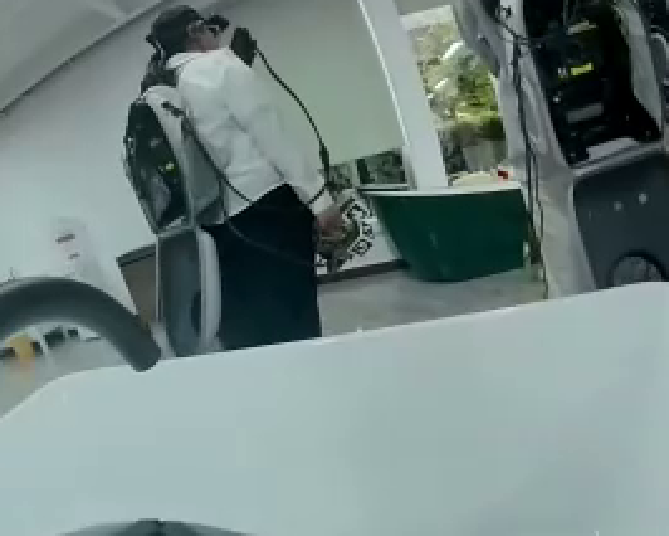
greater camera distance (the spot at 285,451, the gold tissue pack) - no gold tissue pack in this image
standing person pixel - 232,195
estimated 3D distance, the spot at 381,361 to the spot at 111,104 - 341cm
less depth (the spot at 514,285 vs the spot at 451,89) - the spot at 514,285
